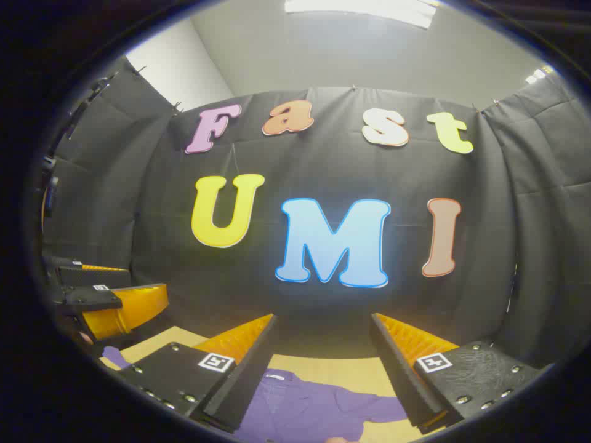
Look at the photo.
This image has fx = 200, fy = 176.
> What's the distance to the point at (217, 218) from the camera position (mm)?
It's roughly 715 mm from the lens.
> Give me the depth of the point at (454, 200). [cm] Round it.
I'd say 48 cm.
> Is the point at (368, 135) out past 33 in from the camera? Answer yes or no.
No.
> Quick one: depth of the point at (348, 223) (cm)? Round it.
About 56 cm from the camera.
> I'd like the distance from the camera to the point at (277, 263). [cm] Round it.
About 62 cm from the camera.
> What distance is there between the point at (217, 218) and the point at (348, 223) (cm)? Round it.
roughly 48 cm
